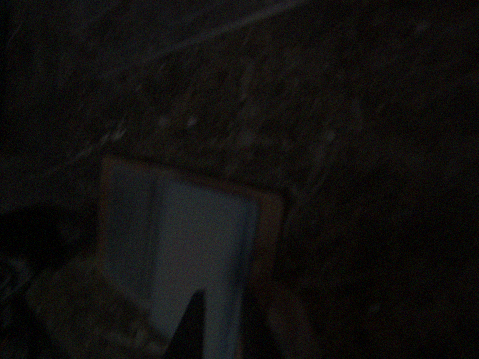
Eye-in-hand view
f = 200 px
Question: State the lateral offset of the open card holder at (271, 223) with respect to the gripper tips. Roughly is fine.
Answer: Right: 25 millimeters

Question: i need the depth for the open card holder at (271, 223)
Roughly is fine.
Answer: 102 millimeters

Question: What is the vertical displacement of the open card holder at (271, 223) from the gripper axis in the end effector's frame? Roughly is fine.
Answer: Up: 26 millimeters

